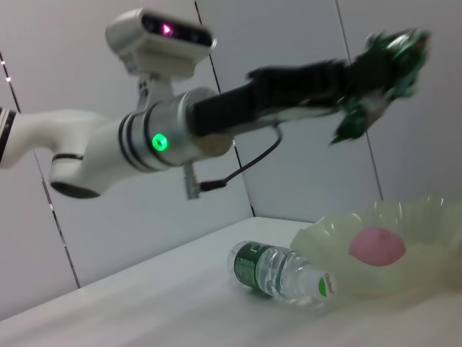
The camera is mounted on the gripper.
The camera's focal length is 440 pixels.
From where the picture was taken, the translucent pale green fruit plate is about 22 inches away.
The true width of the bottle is 2 inches.
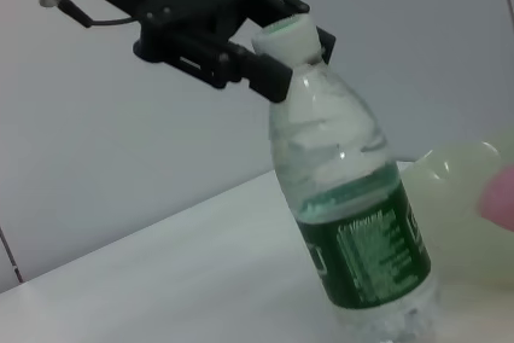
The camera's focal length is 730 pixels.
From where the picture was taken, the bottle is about 15 inches away.
